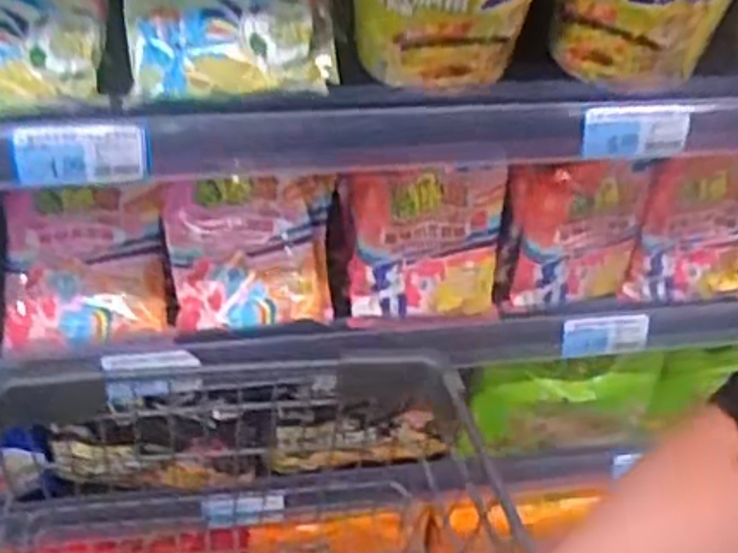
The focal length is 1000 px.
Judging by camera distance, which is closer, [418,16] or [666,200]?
[418,16]

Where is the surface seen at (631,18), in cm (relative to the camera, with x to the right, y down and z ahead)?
(16.7, -16.4, 64.3)

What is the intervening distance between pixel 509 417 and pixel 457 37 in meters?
0.428

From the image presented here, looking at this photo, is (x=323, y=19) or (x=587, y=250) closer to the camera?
(x=323, y=19)

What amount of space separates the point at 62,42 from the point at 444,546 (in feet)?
2.298

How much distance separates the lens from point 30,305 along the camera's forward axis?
30.39 inches

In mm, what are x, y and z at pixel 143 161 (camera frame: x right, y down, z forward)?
(-145, -74, 638)

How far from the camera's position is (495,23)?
0.633 meters

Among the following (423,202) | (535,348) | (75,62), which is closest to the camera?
(75,62)

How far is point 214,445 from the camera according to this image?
864 mm

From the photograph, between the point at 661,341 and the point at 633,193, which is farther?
the point at 661,341

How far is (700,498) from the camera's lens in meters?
0.380

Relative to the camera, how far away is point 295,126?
2.154ft

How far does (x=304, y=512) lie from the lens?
3.195 feet

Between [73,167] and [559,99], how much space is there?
1.073ft

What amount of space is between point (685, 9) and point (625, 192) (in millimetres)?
183

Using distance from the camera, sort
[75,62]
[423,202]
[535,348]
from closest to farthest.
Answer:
[75,62] < [423,202] < [535,348]

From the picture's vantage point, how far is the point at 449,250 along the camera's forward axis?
0.801 meters

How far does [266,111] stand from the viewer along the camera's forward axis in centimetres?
64.6

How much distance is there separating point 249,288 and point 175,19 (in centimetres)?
23.2

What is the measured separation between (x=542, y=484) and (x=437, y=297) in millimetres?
323

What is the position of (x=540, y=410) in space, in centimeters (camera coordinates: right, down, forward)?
(16.2, 12.7, 94.4)

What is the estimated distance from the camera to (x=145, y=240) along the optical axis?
2.599 feet
